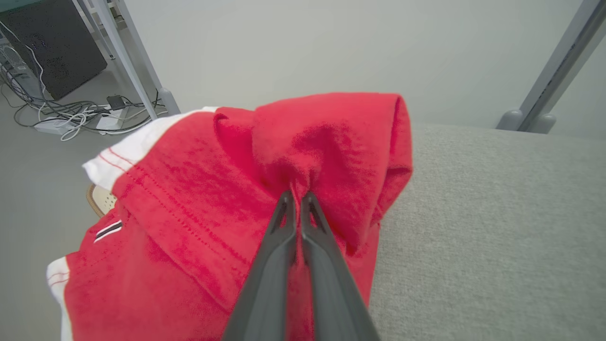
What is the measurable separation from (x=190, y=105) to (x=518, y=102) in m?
0.894

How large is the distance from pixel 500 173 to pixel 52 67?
198.9 cm

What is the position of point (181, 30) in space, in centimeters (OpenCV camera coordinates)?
(-31.5, -38.4, 57.4)

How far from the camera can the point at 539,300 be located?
0.441 feet

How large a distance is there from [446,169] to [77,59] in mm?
2045

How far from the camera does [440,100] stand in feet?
1.832

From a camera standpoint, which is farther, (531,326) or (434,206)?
(434,206)

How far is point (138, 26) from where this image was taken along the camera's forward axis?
1.921ft

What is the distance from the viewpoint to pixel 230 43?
0.574 m

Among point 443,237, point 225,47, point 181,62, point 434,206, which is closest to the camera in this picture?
point 443,237

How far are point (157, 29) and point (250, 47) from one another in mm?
257

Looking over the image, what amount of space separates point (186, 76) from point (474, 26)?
71.6 cm

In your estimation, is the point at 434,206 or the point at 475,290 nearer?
the point at 475,290

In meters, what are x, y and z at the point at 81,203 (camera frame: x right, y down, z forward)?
(-0.768, 0.077, 0.765)

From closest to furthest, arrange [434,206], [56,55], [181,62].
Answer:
[434,206] → [181,62] → [56,55]

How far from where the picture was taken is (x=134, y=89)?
1.324 m

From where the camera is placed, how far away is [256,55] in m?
0.580

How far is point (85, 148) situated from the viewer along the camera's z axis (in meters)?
0.977

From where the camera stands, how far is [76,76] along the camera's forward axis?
4.430 ft

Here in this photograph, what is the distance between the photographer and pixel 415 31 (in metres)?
0.470

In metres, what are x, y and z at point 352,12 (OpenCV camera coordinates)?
(0.099, -0.351, 0.472)

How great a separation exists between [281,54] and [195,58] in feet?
0.820

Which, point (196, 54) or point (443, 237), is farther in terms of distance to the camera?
point (196, 54)
